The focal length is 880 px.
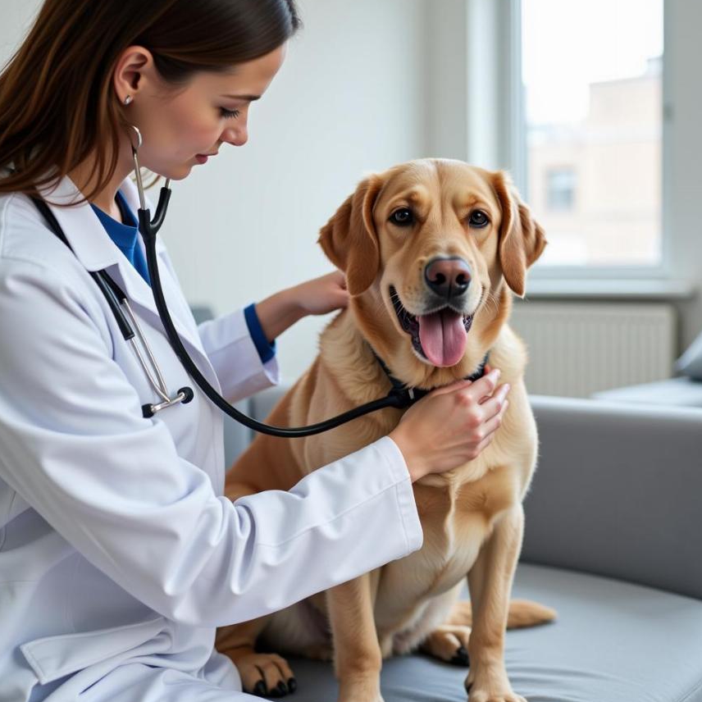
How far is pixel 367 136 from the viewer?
433 cm

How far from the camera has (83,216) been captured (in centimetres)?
111

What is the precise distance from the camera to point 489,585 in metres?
1.45

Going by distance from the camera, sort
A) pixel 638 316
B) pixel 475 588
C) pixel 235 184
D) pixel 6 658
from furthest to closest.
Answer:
pixel 638 316, pixel 235 184, pixel 475 588, pixel 6 658

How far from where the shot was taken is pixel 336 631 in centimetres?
140

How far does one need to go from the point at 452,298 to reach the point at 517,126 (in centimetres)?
396

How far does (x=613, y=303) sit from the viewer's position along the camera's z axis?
4454 mm

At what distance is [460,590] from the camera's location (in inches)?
72.2

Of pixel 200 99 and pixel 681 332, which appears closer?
pixel 200 99

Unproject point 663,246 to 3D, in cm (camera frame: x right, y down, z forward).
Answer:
(157, -53, 445)

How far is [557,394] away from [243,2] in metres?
3.80

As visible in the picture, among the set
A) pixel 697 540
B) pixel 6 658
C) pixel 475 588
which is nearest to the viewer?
pixel 6 658

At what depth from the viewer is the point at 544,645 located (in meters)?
1.60

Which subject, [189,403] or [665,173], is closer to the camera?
[189,403]

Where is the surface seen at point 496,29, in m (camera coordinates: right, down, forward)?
(0.81, -1.79, 4.90)

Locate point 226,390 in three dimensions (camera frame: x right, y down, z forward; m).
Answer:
(-0.23, 0.07, 1.67)

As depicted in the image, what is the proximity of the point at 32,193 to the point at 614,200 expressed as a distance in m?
4.12

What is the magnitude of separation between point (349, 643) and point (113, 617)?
40 centimetres

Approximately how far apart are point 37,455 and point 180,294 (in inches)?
19.3

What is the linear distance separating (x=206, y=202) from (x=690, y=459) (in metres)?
2.17

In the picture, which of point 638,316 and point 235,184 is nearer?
point 235,184

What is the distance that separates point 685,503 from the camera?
1.84 metres

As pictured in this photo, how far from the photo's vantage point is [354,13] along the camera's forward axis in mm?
4158
